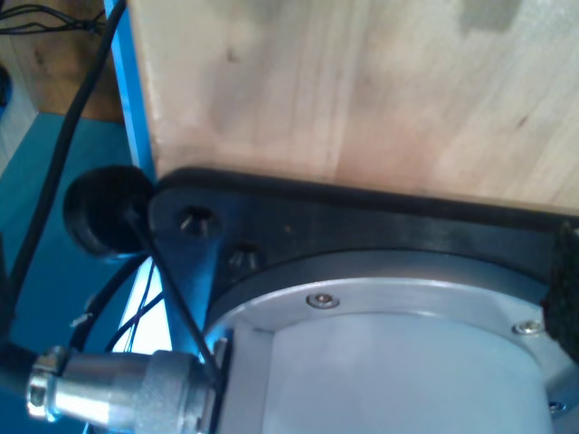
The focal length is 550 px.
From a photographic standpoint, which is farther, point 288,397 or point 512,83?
point 288,397

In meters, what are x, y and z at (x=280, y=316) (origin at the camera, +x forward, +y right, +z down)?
(0.149, -0.002, 0.026)

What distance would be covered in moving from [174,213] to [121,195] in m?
0.02

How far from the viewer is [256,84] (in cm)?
10.8

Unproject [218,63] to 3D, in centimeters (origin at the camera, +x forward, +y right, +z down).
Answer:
(10.5, -1.3, -3.0)

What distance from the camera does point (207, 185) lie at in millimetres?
125

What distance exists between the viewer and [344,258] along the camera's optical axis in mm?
134

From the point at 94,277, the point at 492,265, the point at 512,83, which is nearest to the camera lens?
the point at 512,83

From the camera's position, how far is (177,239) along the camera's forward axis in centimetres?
13.9

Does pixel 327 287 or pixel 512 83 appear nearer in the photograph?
pixel 512 83

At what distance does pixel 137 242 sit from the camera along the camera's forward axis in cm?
14.2

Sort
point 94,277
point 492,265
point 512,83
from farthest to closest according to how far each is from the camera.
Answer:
point 94,277 > point 492,265 > point 512,83

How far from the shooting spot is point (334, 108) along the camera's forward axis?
110mm

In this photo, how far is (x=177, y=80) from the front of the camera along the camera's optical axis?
0.359ft

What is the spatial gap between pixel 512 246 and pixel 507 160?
0.92 inches

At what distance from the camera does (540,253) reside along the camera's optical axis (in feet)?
0.42

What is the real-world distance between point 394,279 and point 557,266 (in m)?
0.04

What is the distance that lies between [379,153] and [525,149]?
2.9cm

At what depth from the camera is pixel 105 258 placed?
0.465ft

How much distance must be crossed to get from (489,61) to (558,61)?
0.038 ft

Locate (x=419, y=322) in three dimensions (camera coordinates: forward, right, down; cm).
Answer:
(13.8, 3.3, 2.5)

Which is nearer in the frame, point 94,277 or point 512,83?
point 512,83

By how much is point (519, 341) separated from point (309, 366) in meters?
0.06
